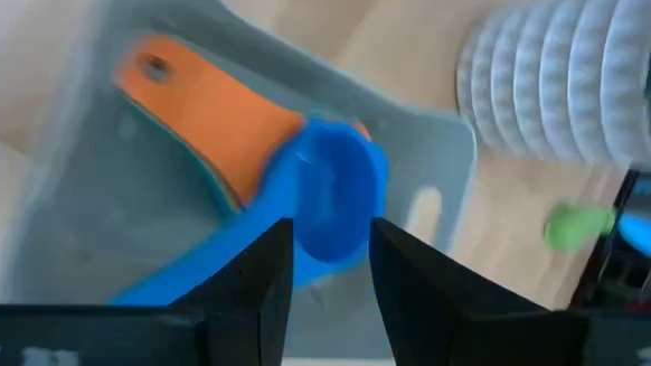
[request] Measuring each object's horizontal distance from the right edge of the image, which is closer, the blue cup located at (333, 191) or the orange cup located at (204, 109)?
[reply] the blue cup
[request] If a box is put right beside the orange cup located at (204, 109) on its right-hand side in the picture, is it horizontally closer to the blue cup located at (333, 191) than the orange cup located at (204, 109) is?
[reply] yes
